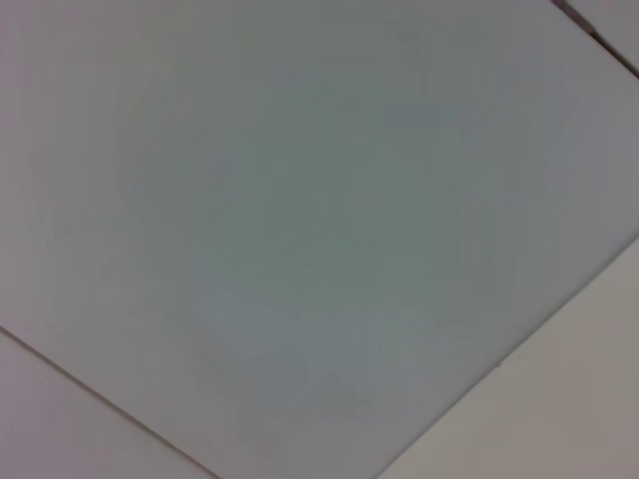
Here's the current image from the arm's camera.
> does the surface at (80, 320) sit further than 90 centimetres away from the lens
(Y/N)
N
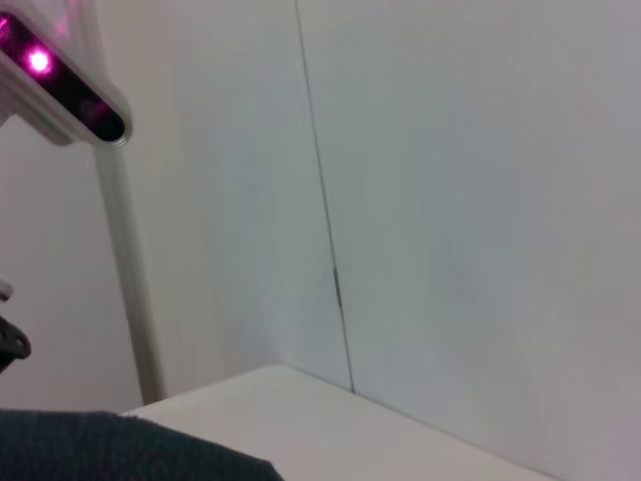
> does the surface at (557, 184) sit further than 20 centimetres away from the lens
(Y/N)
Y
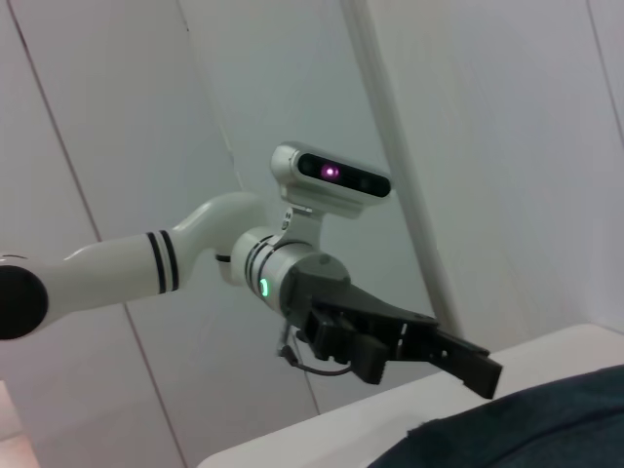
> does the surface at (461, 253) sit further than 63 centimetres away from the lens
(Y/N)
Y
